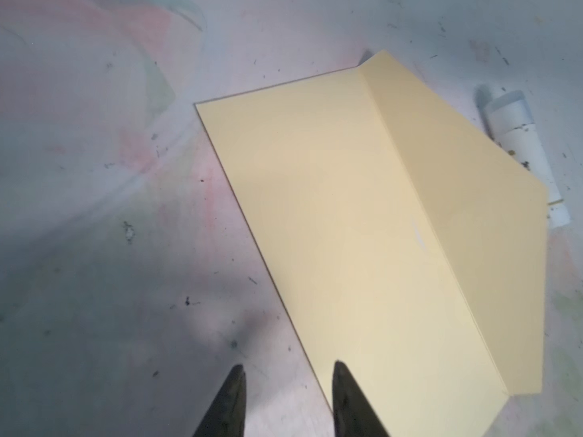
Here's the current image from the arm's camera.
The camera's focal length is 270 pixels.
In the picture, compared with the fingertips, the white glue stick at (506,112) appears higher.
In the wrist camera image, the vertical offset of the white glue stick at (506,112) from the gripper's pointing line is 6.6 cm up.
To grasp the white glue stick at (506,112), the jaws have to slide right.
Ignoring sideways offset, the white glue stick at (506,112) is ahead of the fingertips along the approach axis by 14.9 cm.
